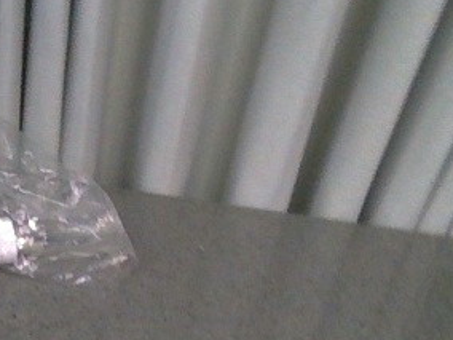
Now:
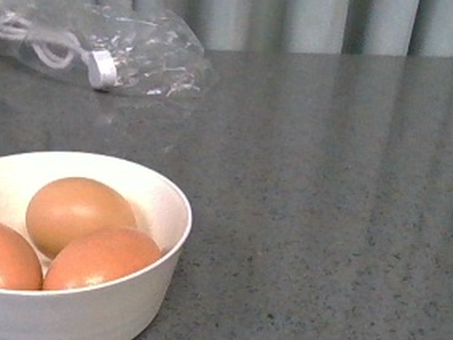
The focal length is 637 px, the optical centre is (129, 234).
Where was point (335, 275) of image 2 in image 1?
out of view
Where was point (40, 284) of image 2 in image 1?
out of view
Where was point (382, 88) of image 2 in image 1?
[320, 285]
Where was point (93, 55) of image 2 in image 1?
out of view
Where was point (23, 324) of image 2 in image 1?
out of view
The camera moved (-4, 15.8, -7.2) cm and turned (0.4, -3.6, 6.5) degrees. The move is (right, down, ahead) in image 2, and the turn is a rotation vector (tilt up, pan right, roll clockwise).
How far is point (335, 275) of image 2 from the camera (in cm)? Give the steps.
Match in image 1: out of view, so can't triangulate
Estimated depth: about 31.2 cm
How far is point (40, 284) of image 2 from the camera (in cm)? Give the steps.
Match in image 1: out of view, so can't triangulate
Estimated depth: about 25.4 cm
